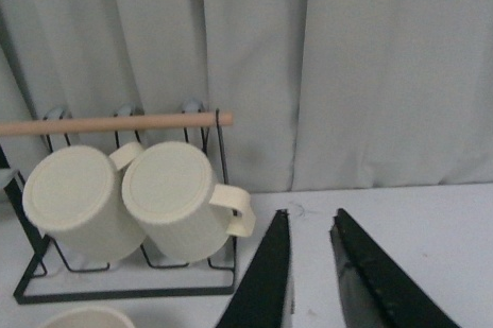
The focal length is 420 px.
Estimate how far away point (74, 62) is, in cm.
41.0
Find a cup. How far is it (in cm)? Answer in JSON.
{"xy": [171, 191], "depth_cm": 33.6}
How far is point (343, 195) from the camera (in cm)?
55.3
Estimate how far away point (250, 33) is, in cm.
40.9
